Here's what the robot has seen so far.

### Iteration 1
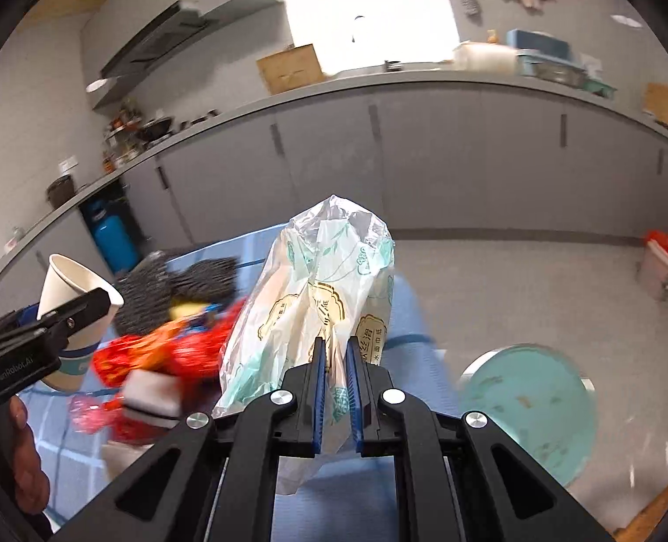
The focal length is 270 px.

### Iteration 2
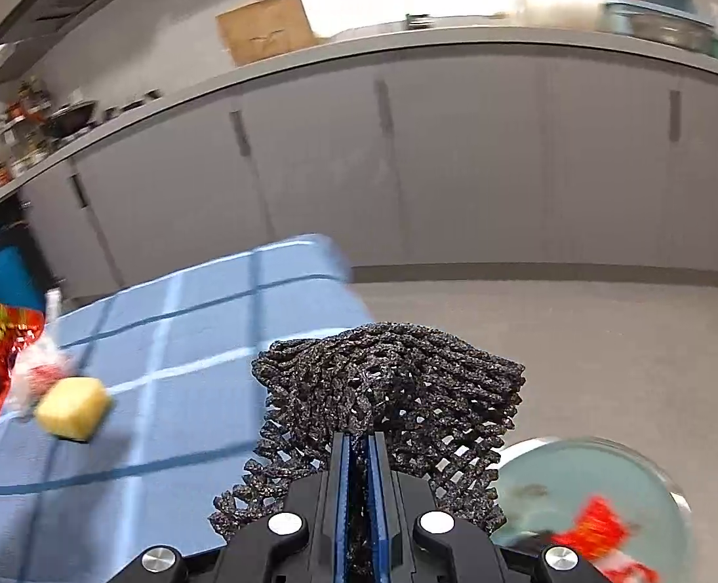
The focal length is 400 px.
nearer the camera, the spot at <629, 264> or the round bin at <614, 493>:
the round bin at <614, 493>
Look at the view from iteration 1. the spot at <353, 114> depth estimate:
95 cm
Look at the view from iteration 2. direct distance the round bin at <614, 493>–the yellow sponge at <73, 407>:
49 cm
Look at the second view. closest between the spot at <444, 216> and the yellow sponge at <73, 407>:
the yellow sponge at <73, 407>
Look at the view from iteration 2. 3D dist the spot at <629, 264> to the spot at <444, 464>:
127 cm
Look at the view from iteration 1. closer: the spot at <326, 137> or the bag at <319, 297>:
the bag at <319, 297>
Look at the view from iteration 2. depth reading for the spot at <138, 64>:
156 cm
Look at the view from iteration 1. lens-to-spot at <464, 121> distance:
85 cm
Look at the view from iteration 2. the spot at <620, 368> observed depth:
85 cm
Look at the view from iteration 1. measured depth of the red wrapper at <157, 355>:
22 cm
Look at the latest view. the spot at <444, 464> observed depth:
13 cm
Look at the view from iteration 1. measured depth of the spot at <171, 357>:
21 cm
